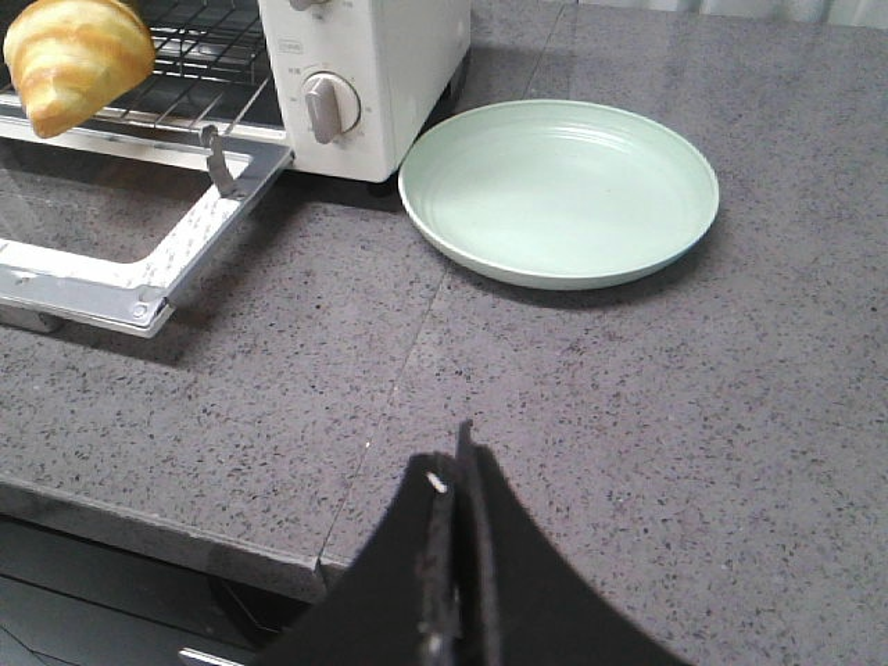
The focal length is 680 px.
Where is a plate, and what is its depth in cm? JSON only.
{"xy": [537, 193], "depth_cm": 45.6}
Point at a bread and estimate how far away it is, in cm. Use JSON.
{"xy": [75, 54], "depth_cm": 37.9}
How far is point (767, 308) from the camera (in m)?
0.379
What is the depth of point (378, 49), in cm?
37.0
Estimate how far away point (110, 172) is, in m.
0.489
